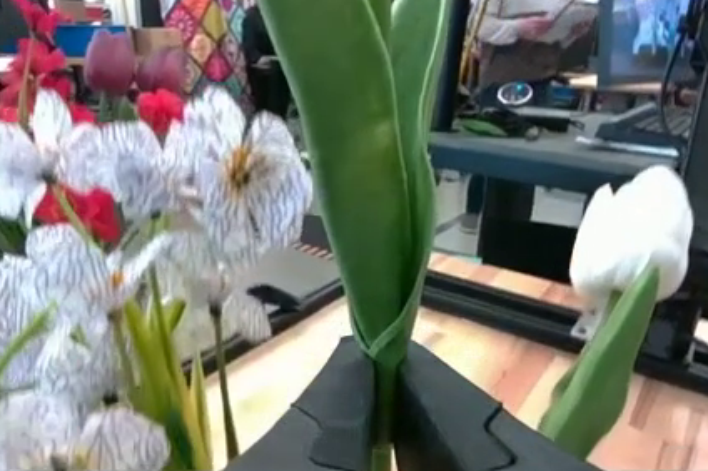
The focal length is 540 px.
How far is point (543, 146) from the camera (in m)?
0.939
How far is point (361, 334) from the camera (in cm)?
9.6
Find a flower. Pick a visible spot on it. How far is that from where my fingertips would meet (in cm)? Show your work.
Where the fingertips would meet: at (382, 361), depth ≈ 11.0 cm
Flower: at (111, 50), depth ≈ 36.7 cm
Forward = object depth - fingertip depth = 36.7 - 11.0 = 25.7 cm
Right of the fingertips ≈ -16.1 cm
Down from the fingertips ≈ -16.7 cm
Total distance = √(forward² + right² + down²) = √(25.7² + (-16.1)² + (-16.7)²) = 34.6 cm
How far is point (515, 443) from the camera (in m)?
0.064
